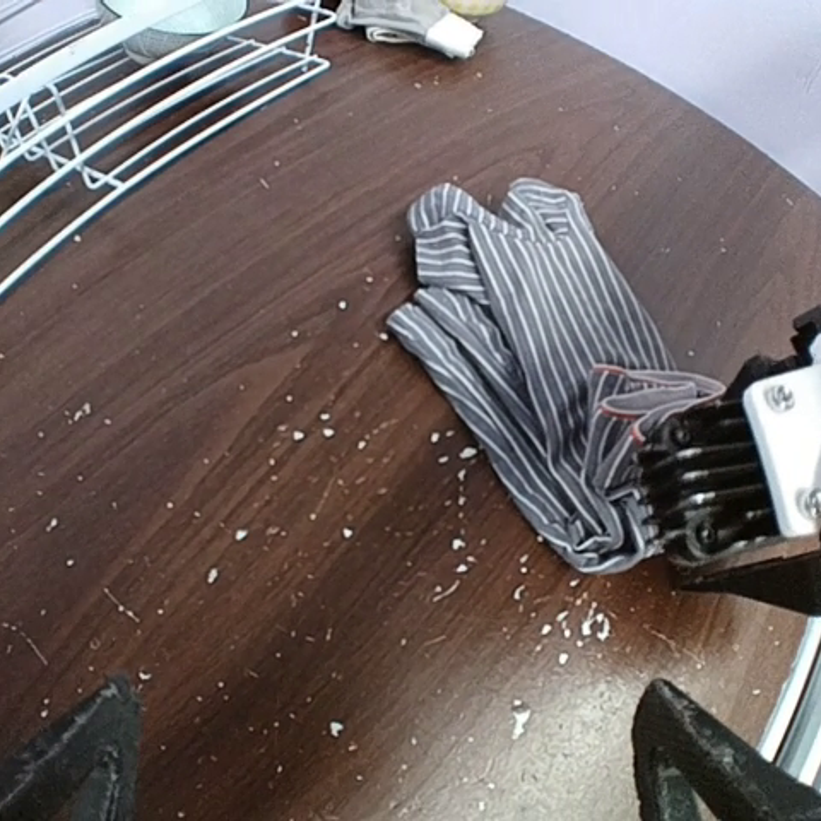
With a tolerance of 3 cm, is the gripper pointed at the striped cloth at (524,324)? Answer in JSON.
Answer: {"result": false}
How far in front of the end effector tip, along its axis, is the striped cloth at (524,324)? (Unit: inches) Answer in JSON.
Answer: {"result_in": 7}
